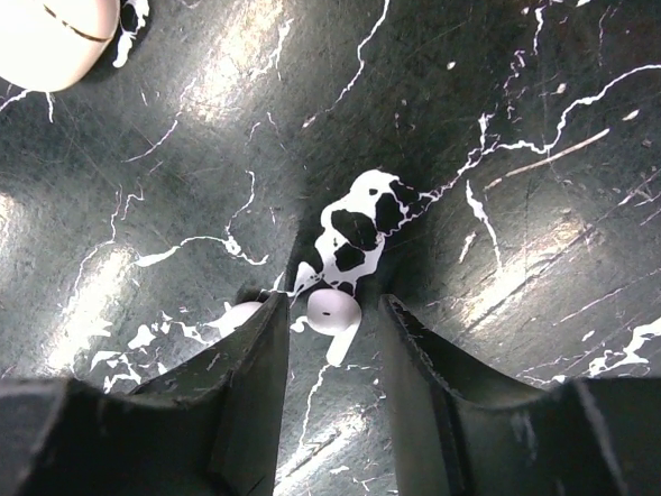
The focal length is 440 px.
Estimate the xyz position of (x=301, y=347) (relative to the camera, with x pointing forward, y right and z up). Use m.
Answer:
(0.165, -0.011, -0.037)

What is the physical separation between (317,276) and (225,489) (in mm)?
86

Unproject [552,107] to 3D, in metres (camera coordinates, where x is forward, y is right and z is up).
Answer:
(0.118, 0.061, 0.039)

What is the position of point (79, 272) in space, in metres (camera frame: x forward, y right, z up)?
(0.168, -0.096, -0.009)

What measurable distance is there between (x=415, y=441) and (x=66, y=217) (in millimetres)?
144

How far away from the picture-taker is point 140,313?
171mm

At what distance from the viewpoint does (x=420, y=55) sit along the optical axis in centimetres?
11.8

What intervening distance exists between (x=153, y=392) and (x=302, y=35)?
0.099m

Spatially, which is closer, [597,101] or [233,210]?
[597,101]

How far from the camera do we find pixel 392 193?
13.5 cm

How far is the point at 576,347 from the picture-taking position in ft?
0.482

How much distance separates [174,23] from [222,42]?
0.015m

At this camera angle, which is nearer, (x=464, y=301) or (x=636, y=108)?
(x=636, y=108)

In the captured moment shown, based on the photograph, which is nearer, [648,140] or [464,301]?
[648,140]

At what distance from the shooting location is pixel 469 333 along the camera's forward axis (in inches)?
5.95

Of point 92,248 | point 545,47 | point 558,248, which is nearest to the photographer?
point 545,47

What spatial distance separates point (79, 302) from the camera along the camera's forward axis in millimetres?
174

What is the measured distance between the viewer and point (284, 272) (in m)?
0.153

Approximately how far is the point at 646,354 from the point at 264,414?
0.127m

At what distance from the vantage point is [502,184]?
0.129 m

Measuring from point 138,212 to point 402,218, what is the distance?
91 millimetres

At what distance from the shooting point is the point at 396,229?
0.140 metres

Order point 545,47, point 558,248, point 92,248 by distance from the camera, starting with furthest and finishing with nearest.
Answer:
point 92,248, point 558,248, point 545,47
